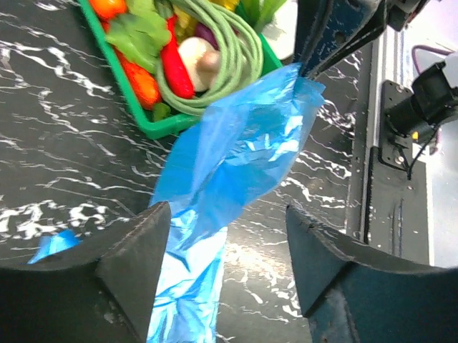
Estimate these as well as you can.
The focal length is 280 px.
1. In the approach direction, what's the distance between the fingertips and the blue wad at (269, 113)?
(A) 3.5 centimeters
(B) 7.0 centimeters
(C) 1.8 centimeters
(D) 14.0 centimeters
(B) 7.0 centimeters
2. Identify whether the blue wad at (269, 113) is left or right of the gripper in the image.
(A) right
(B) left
(A) right
